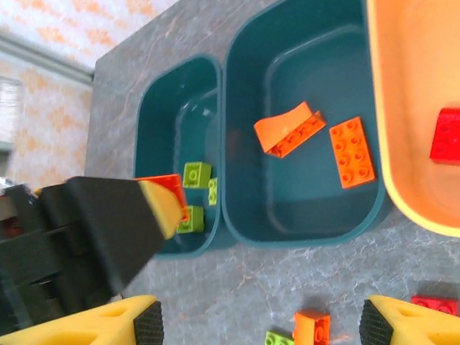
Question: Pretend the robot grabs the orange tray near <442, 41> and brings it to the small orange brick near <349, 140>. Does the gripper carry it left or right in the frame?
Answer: Left.

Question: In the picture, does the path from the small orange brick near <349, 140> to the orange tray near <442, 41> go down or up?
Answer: Up.

